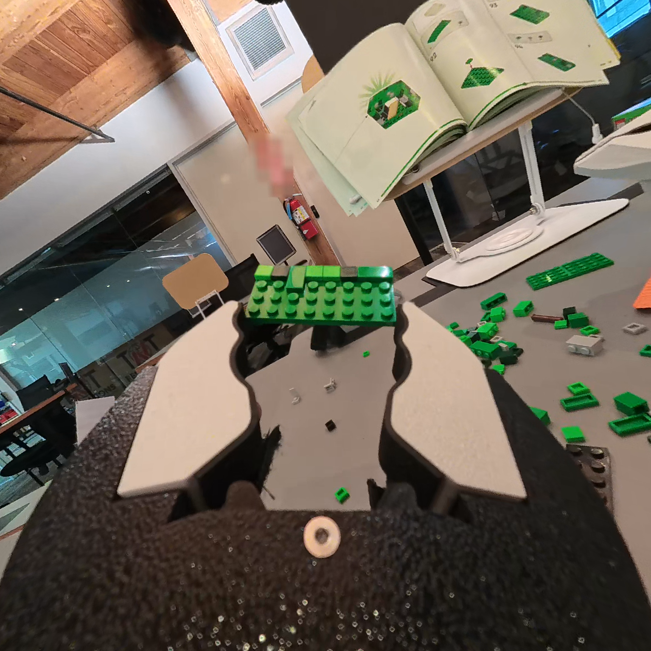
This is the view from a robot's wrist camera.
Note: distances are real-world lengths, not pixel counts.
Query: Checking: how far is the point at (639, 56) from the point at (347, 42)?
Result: 412.9cm
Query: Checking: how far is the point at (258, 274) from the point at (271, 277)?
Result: 0.6cm
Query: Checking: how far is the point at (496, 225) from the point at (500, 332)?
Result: 342.6cm
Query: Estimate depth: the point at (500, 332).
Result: 28.5cm
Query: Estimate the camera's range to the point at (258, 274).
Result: 14.2cm
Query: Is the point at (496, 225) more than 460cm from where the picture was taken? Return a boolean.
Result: False
